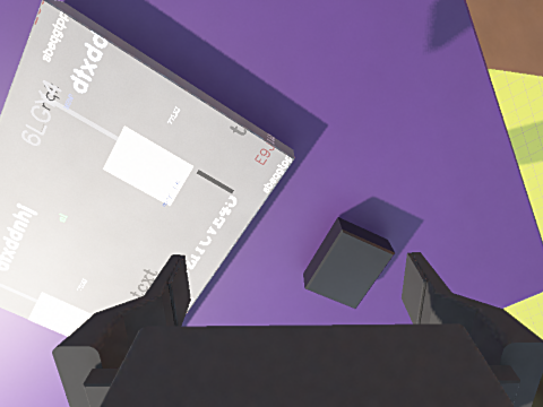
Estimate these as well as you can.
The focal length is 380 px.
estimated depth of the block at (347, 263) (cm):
25
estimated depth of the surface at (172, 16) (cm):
21
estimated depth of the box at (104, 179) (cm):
23
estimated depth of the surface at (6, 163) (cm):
23
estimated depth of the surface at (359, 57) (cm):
22
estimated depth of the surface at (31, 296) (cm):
27
